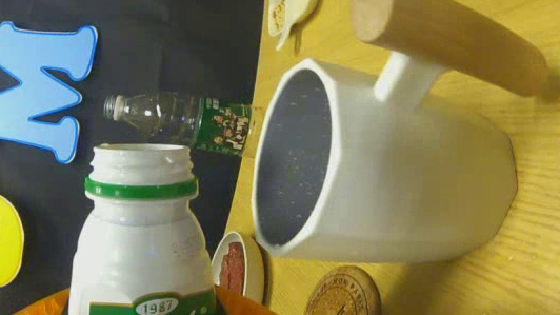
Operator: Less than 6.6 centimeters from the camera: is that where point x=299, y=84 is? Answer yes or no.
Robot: No
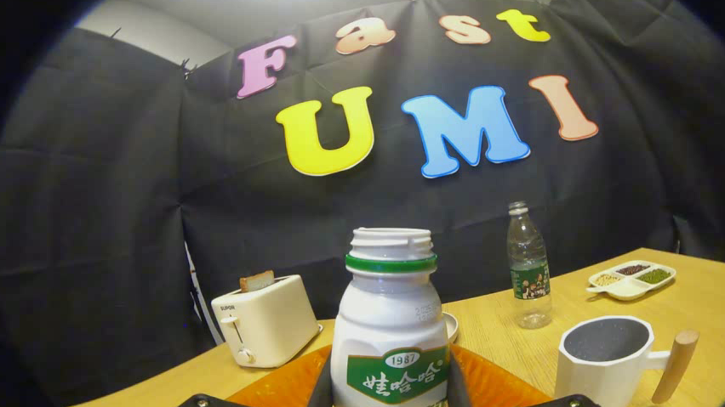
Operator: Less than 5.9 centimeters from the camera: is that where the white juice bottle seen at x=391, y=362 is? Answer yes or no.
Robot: No
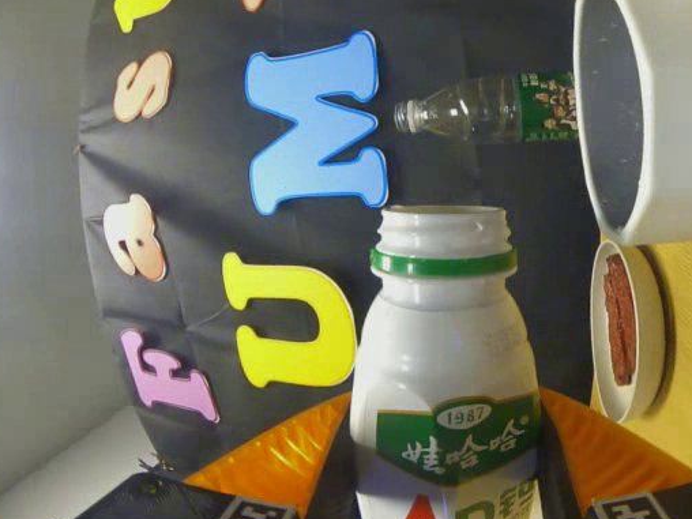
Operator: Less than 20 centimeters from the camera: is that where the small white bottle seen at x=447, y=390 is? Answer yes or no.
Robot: Yes
